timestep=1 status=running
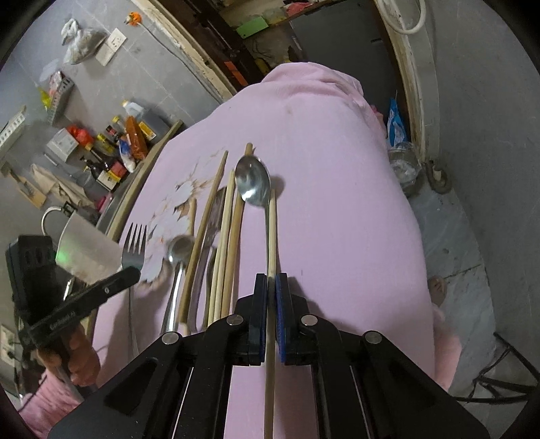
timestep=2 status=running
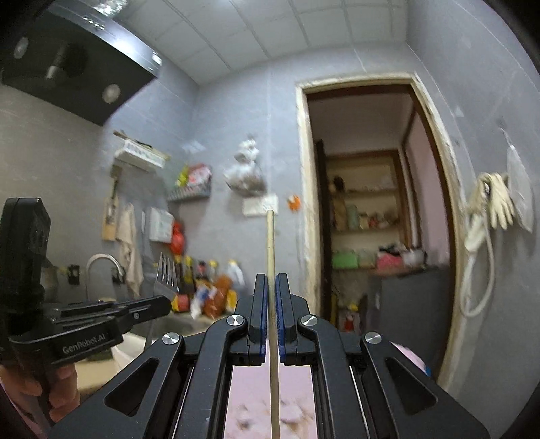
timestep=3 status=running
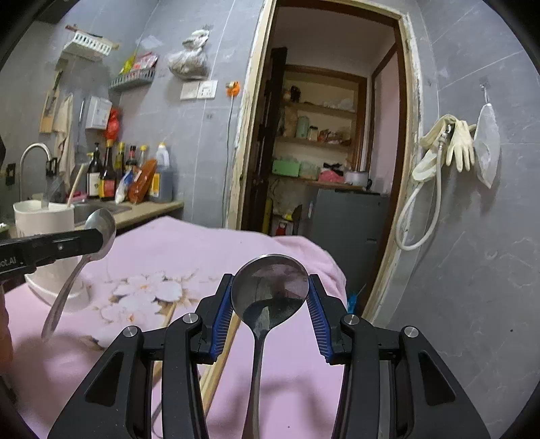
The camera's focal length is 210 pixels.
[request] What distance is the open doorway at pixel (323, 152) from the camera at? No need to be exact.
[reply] 1967 mm
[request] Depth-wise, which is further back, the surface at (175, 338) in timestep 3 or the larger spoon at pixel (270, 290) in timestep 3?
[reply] the larger spoon at pixel (270, 290) in timestep 3
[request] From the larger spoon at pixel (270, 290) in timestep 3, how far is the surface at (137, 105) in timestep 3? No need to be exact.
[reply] 1151 mm
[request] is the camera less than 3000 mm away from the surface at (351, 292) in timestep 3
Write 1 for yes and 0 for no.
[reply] 1
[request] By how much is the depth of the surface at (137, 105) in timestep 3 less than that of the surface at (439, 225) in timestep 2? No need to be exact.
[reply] 326 mm
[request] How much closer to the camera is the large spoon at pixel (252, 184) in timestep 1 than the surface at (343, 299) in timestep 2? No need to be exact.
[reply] 1782 mm
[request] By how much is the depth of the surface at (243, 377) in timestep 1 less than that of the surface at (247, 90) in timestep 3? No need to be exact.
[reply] 609 mm
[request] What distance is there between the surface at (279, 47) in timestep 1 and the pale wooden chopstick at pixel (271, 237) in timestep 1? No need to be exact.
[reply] 2045 mm
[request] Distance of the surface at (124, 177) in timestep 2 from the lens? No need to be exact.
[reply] 823 mm
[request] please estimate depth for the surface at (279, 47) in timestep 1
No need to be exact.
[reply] 1375 mm
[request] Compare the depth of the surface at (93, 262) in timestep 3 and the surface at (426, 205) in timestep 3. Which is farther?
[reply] the surface at (426, 205) in timestep 3
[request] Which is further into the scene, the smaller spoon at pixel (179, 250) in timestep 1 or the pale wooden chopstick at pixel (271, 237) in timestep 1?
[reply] the smaller spoon
